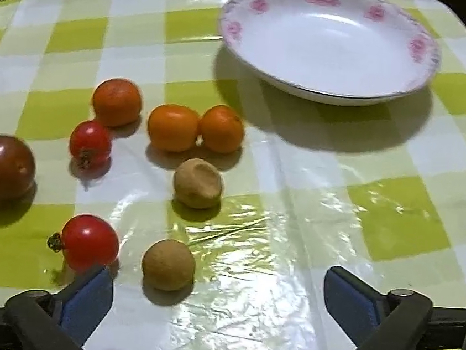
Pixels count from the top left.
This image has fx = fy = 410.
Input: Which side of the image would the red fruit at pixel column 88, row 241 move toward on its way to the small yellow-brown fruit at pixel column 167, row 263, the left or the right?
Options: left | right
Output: right
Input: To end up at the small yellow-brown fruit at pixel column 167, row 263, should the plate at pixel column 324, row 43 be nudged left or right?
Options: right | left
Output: left
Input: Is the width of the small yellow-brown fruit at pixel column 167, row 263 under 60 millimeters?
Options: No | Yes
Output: Yes
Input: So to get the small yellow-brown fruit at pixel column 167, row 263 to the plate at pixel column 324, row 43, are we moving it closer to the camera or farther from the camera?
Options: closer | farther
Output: farther
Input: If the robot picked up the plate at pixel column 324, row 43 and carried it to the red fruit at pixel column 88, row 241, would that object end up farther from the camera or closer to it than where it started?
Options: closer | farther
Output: closer
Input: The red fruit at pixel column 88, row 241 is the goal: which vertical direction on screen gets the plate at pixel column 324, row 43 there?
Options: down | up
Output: down
